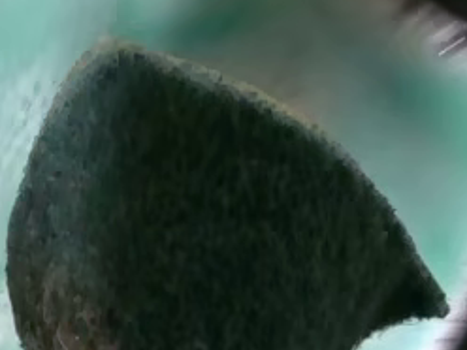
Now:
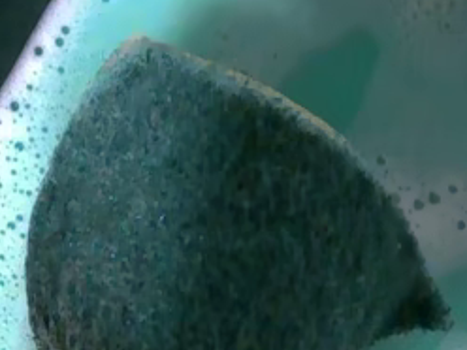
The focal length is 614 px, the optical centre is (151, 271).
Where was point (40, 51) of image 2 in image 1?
out of view
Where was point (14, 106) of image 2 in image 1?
out of view
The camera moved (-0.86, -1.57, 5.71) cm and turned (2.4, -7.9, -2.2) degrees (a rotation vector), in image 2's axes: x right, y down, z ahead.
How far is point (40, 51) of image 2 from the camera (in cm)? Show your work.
In image 1: out of view, so can't triangulate
Depth: about 11.0 cm
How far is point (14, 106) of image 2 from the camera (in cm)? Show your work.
In image 1: out of view, so can't triangulate
Depth: about 11.1 cm
